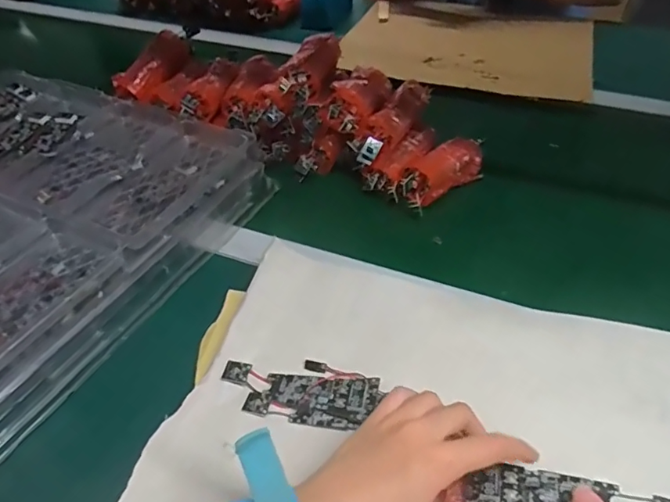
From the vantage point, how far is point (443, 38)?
87.8 cm

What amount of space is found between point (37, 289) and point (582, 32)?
0.91m

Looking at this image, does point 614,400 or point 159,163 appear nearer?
point 614,400

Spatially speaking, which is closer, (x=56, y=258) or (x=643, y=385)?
(x=643, y=385)

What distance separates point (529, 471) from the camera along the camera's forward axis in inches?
12.25

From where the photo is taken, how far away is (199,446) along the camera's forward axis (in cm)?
35.4

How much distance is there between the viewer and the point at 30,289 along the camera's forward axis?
42.2 cm

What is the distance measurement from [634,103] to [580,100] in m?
0.08

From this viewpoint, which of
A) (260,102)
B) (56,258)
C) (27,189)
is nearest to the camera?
(56,258)

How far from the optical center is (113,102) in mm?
607

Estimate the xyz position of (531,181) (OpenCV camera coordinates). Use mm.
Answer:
(230, -82, 605)

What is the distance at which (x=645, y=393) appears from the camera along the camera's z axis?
36.2 cm

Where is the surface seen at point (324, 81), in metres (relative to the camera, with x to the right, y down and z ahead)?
(-0.012, -0.191, 0.584)

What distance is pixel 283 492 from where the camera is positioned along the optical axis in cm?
26.8

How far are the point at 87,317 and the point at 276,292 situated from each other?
0.14 meters

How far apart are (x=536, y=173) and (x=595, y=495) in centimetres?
40.4

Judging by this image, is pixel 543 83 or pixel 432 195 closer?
pixel 432 195

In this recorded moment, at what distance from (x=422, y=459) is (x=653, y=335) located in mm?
212

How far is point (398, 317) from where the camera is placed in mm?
423

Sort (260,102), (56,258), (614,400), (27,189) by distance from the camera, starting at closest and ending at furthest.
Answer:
(614,400) → (56,258) → (27,189) → (260,102)

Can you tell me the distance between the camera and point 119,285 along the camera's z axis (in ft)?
1.37

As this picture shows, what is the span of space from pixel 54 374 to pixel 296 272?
195mm

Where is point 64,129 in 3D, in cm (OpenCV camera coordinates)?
(-30.4, -13.7, 58.4)
